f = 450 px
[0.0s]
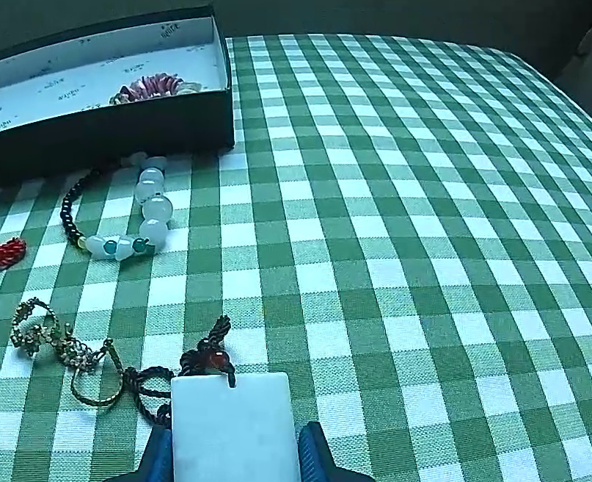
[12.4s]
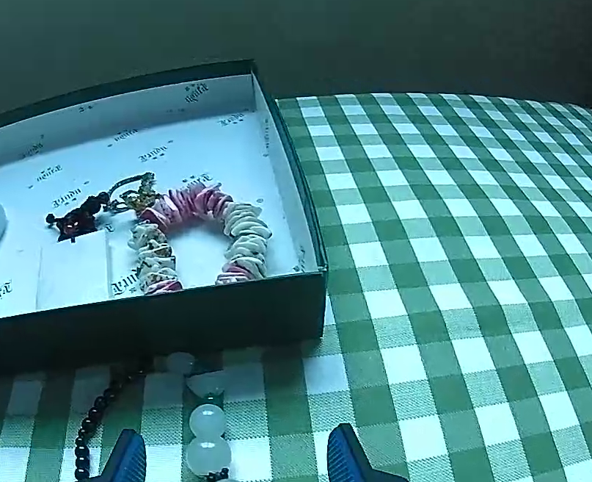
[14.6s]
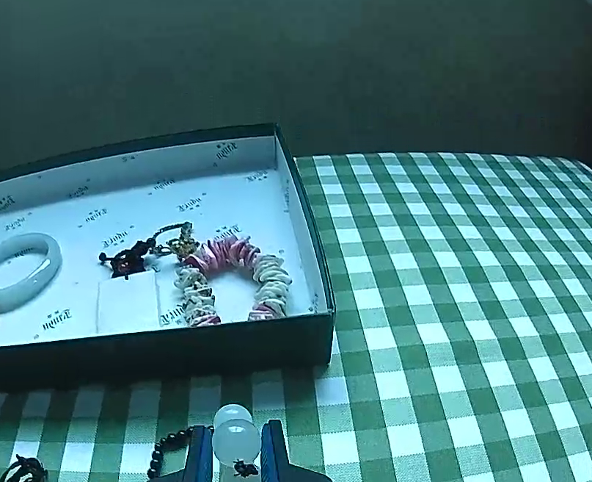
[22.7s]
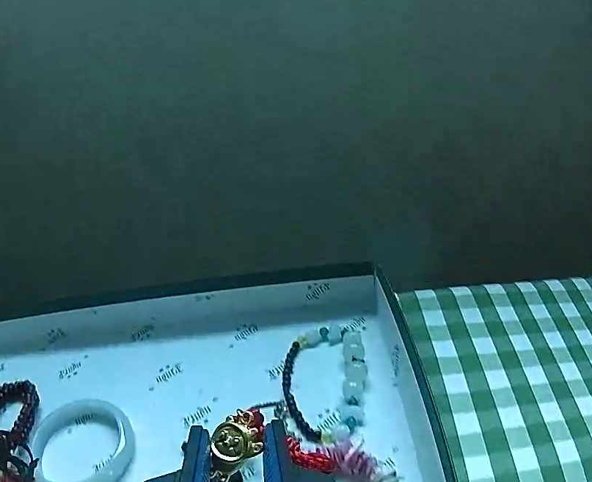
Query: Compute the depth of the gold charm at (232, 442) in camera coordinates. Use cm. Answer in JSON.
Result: {"estimate_cm": 11.6}
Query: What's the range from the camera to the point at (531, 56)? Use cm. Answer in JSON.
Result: {"estimate_cm": 44.4}
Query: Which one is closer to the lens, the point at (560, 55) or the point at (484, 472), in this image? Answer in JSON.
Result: {"estimate": "point at (484, 472)"}
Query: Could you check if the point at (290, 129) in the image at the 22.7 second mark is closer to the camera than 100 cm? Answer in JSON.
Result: {"estimate": true}
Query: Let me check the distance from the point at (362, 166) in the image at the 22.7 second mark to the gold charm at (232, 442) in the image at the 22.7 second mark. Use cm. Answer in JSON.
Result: {"estimate_cm": 43.7}
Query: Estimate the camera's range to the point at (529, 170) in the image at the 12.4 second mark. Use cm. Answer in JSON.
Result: {"estimate_cm": 25.8}
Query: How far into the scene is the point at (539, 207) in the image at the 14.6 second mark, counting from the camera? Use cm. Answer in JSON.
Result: {"estimate_cm": 32.7}
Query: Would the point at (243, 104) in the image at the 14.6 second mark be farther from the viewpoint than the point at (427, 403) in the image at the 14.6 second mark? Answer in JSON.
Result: {"estimate": true}
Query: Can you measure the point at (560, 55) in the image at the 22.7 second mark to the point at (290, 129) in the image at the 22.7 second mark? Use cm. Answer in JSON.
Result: {"estimate_cm": 34.6}
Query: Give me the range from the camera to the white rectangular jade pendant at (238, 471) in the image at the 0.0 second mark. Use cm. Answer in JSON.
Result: {"estimate_cm": 10.4}
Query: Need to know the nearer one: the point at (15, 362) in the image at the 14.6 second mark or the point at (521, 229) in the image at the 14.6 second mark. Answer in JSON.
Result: {"estimate": "point at (15, 362) in the image at the 14.6 second mark"}
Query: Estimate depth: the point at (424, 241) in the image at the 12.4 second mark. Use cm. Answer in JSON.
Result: {"estimate_cm": 20.2}
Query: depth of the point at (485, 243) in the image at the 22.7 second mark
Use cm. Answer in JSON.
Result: {"estimate_cm": 57.4}
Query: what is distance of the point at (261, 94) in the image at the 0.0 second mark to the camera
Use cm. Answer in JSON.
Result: {"estimate_cm": 29.7}
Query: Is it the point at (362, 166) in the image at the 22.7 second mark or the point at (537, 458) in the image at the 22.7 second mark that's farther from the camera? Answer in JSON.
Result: {"estimate": "point at (362, 166) in the image at the 22.7 second mark"}
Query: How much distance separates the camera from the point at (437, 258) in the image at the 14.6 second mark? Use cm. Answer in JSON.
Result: {"estimate_cm": 26.9}
